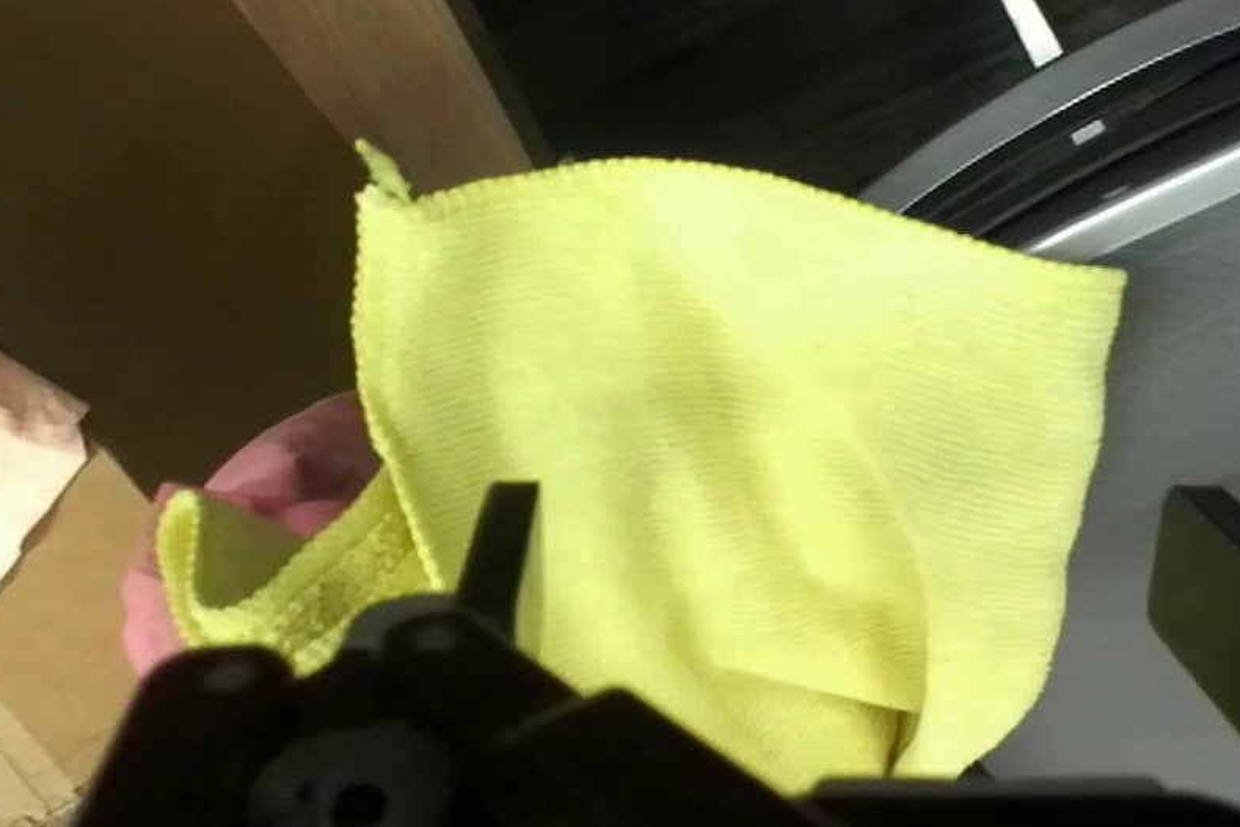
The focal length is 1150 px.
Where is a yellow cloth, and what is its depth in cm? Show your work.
Location: (780, 378)
Edge pixels: (359, 378), (1067, 554)
Span in the image = sqrt((1067 - 359)^2 + (554 - 378)^2) = 730 px
Physical span: about 13.2 cm
Depth = focal length * physical span / span in the image = 1150 * 13.2 / 730 = 20.8 cm
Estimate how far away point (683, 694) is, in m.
0.236
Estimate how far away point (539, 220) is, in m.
0.215
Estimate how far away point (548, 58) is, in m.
1.327
